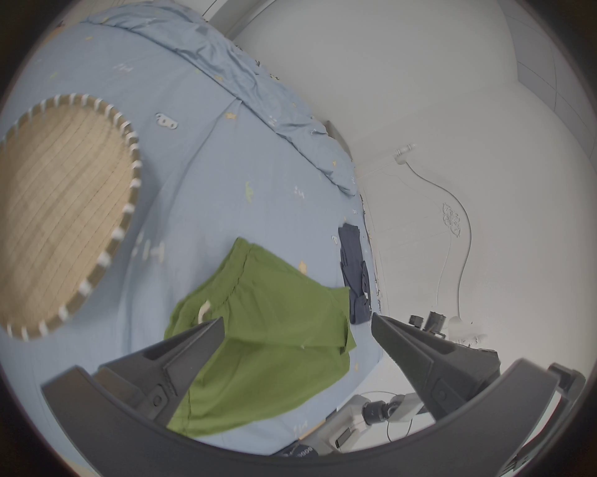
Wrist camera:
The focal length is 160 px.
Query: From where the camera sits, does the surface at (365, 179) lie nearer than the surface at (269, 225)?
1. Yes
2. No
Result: 2
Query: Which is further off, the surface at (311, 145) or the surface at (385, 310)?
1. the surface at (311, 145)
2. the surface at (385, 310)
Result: 2
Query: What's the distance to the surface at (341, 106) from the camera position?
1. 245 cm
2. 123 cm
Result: 2
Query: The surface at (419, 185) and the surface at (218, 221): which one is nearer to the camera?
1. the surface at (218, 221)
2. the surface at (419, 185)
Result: 1
